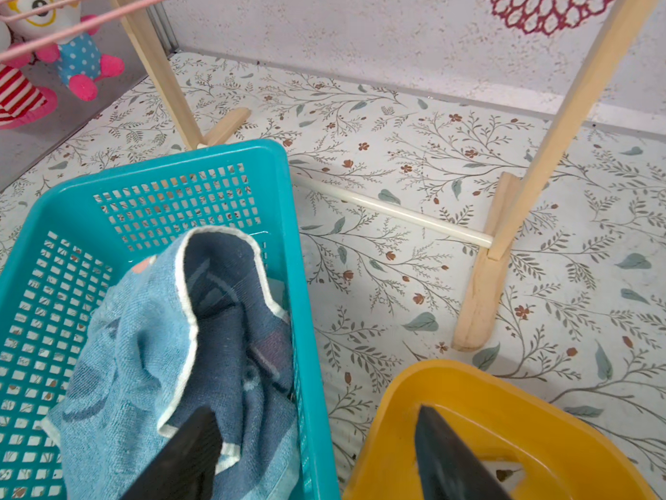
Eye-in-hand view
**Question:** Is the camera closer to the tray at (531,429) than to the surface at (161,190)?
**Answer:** Yes.

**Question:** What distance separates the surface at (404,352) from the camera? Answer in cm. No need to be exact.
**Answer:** It's roughly 32 centimetres from the lens.

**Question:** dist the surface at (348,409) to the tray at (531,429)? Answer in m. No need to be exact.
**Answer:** 0.14 metres or so.

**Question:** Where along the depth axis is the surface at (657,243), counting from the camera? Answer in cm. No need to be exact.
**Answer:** The surface at (657,243) sits about 36 centimetres away.

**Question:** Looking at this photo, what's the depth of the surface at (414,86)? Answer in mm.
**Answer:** Estimated at 582 millimetres.

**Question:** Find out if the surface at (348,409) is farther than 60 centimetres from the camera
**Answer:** No.

